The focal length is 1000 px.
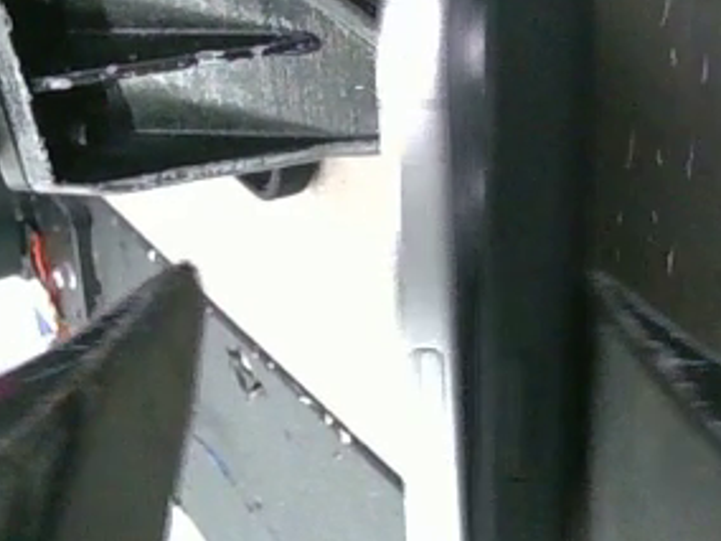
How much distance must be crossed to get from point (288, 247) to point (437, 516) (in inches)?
6.81

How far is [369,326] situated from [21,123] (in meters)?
0.125

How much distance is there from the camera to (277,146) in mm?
182

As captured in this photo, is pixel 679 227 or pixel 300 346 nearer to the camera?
pixel 679 227

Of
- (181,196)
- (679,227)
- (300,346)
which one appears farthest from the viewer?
(181,196)

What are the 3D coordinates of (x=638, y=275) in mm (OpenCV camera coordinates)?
(49, 1, 173)

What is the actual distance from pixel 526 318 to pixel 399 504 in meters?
0.167

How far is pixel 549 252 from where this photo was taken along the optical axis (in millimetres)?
118

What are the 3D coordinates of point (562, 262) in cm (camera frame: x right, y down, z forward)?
(2.4, -0.1, 12.0)

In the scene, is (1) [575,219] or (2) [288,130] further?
(2) [288,130]

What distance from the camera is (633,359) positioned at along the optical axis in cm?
10.5

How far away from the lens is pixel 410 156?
11.3 centimetres

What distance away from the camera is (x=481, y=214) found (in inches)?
4.43

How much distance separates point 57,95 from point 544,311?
3.63 inches

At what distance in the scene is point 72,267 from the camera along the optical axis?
493 millimetres

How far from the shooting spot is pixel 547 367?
122 millimetres

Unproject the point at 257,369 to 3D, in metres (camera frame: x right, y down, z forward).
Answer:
(-0.034, 0.032, 0.341)

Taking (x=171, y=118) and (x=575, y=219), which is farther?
(x=171, y=118)

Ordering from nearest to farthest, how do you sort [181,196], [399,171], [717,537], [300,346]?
1. [717,537]
2. [399,171]
3. [300,346]
4. [181,196]

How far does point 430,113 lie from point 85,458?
0.051 metres

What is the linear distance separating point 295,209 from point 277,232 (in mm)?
17

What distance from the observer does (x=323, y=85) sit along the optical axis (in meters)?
0.173

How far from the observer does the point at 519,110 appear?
109mm
